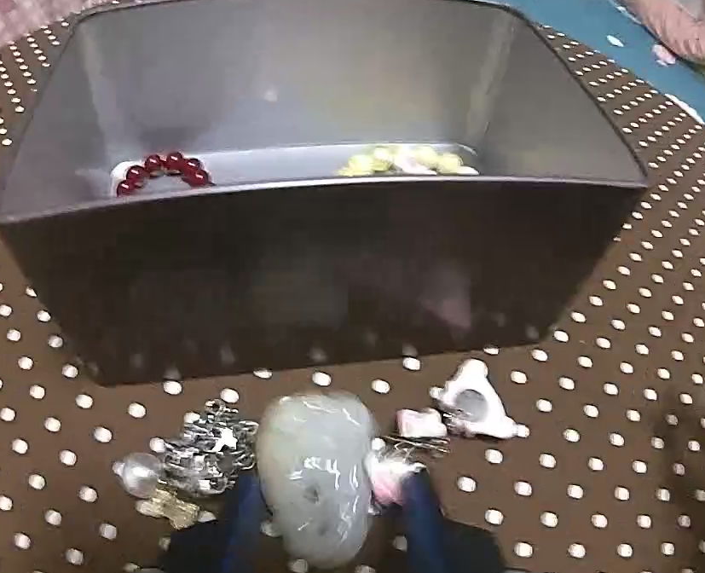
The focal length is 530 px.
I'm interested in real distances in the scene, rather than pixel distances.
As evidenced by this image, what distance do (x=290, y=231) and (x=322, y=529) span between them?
0.226 ft

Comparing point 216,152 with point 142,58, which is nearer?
point 142,58

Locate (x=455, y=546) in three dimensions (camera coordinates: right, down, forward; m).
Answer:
(0.019, 0.047, 0.087)

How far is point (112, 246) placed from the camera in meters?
0.10

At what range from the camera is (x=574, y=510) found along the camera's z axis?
130 millimetres

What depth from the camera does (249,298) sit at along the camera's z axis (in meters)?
0.12

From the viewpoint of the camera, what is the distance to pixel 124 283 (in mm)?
105

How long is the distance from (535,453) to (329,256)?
0.274 ft

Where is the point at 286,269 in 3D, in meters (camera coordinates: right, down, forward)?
(-0.014, -0.004, 0.112)

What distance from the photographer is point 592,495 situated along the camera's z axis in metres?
0.13

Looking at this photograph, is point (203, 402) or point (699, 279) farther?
point (699, 279)

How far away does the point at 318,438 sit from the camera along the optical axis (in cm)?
12.4

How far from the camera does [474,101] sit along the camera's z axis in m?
0.19

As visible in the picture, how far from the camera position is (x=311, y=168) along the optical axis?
195mm

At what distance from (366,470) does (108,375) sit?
0.247 feet

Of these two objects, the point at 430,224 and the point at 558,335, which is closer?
the point at 430,224

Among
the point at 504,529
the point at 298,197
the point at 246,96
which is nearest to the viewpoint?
the point at 298,197

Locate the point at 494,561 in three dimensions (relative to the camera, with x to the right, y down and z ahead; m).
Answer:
(0.026, 0.048, 0.083)

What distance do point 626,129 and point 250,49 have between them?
0.20 meters

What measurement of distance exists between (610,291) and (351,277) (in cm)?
11.4

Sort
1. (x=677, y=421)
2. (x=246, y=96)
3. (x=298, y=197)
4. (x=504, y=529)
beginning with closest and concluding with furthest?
(x=298, y=197) < (x=504, y=529) < (x=677, y=421) < (x=246, y=96)

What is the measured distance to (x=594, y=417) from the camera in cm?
14.8

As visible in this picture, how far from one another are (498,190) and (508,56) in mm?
93
